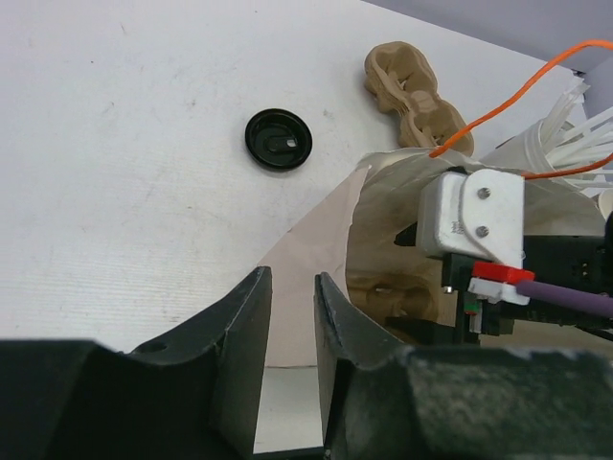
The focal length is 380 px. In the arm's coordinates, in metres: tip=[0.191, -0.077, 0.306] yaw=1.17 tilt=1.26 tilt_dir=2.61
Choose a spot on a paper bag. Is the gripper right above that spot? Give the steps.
Paper bag: at (403, 285)
Where the gripper would land: (206, 336)
Error right in the picture: about 0.223 m
Error up in the picture: about 0.065 m
Picture right, in the arm's axes = (cos(yaw), sin(yaw)) = (cos(1.17), sin(1.17)) = (0.390, 0.921)
Picture up, in the arm's axes = (-sin(yaw), cos(yaw)) = (-0.921, 0.390)
Move = error right * picture right + error up * picture up = 0.223 * (0.390, 0.921) + 0.065 * (-0.921, 0.390) = (0.027, 0.231) m
Target = tip + move = (0.191, -0.077) + (0.027, 0.231) = (0.218, 0.154) m
Distance to move = sqrt(0.027^2 + 0.231^2) = 0.233 m
Lined up (within 0.02 m)? 0.233 >= 0.02, so no
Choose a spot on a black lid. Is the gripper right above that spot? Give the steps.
Black lid: at (278, 138)
Where the gripper would land: (206, 336)
Error right in the picture: about 0.069 m
Error up in the picture: about 0.263 m
Picture right, in the arm's axes = (cos(yaw), sin(yaw)) = (cos(1.17), sin(1.17)) = (0.390, 0.921)
Picture up, in the arm's axes = (-sin(yaw), cos(yaw)) = (-0.921, 0.390)
Move = error right * picture right + error up * picture up = 0.069 * (0.390, 0.921) + 0.263 * (-0.921, 0.390) = (-0.215, 0.166) m
Target = tip + move = (0.191, -0.077) + (-0.215, 0.166) = (-0.024, 0.089) m
Distance to move = sqrt((-0.215)^2 + 0.166^2) = 0.272 m
Lined up (within 0.02 m)? 0.272 >= 0.02, so no
